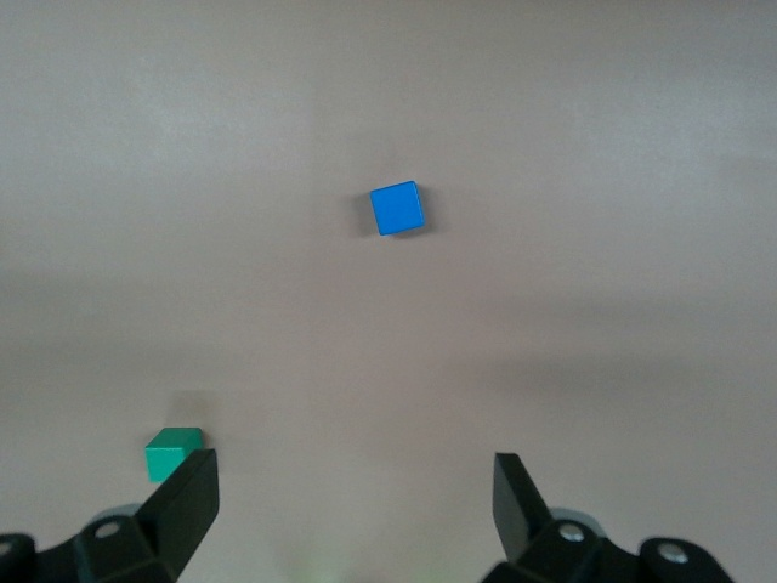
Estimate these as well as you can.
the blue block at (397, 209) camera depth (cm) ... 51
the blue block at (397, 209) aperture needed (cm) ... 5
